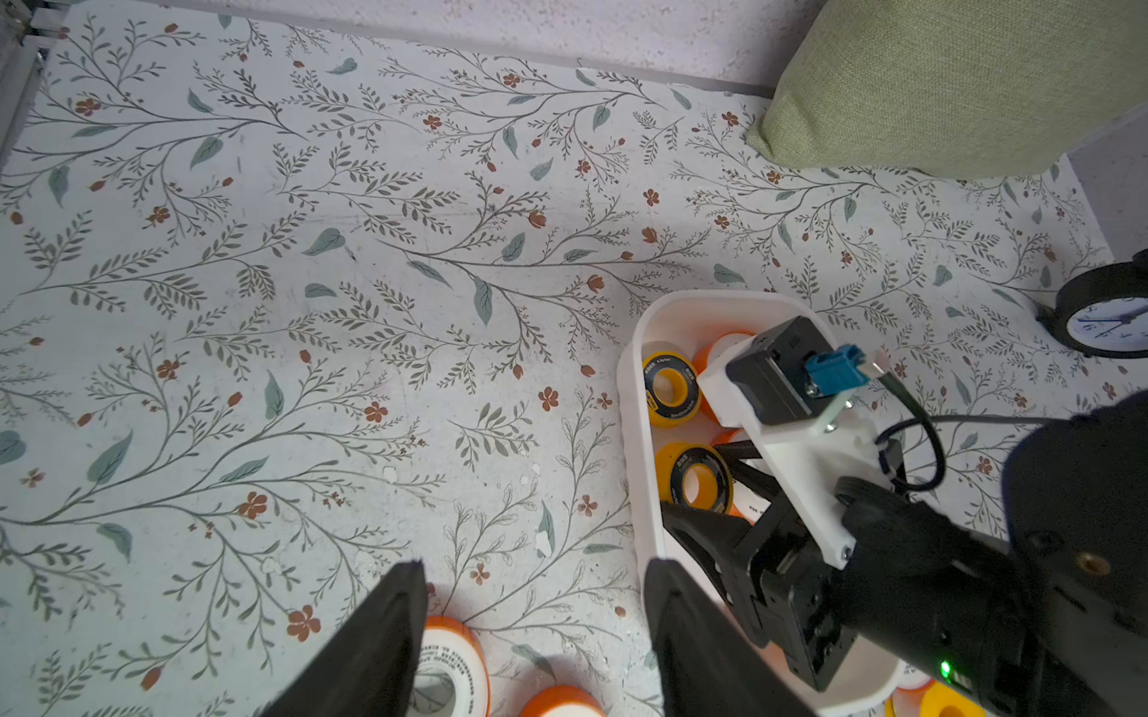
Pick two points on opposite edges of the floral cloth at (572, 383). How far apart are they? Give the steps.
Actual size ≈ 48.8 cm
Edges: (572, 69), (572, 682)
Size in the image = 682 − 69 = 613 px
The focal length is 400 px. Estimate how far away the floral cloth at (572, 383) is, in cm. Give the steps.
Distance = focal length × actual size ÷ size in the image = 400 × 48.8 ÷ 613 = 31.8 cm
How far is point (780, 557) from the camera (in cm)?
17.8
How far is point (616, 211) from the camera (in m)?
0.365
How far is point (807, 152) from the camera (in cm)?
39.1
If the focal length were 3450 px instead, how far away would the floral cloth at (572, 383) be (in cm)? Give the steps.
Distance = focal length × actual size ÷ size in the image = 3450 × 48.8 ÷ 613 = 274.6 cm
